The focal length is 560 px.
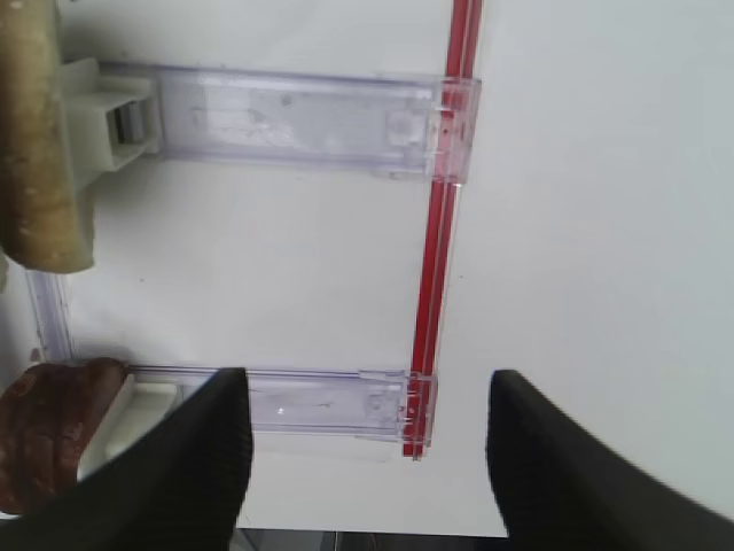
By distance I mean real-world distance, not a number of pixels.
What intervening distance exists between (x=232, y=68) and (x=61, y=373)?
13.5 cm

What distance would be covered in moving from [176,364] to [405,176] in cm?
13.5

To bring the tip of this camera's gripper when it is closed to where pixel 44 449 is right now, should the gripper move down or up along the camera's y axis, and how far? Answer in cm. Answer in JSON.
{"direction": "down", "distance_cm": 3.6}

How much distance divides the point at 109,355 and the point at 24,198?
0.432ft

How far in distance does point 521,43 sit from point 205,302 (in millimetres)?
163

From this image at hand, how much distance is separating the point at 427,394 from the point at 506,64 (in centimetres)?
14.9

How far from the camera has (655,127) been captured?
0.212m

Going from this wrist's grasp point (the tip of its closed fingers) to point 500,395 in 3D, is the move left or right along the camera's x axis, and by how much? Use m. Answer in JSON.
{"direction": "right", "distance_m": 0.025}

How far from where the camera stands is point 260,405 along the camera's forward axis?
26.7 centimetres

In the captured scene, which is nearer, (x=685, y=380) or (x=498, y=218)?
(x=498, y=218)

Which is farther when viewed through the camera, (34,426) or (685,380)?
(685,380)

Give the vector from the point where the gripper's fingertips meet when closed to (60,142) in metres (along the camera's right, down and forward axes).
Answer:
(-0.079, -0.062, 0.024)

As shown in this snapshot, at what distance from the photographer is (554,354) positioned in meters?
0.256

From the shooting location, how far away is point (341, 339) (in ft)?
0.825

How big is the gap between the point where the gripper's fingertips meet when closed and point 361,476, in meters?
0.186

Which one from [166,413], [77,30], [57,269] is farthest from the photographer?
[166,413]

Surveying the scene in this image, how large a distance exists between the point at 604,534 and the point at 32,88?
0.146 metres

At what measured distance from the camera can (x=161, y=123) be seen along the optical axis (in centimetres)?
20.8

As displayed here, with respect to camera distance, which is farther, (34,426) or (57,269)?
(34,426)

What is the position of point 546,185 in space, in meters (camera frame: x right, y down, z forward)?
(0.069, -0.029, 0.221)

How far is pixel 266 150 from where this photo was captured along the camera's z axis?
0.214 meters

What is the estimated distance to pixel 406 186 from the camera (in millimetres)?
221

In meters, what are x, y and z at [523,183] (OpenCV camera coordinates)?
(0.060, -0.030, 0.221)

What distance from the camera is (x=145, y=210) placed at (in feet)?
0.737

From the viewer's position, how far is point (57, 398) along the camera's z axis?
21.2 cm

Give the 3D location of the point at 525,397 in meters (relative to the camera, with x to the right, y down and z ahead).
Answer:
(0.028, 0.025, 0.102)

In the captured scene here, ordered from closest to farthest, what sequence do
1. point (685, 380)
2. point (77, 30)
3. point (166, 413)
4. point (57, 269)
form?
point (57, 269)
point (77, 30)
point (166, 413)
point (685, 380)
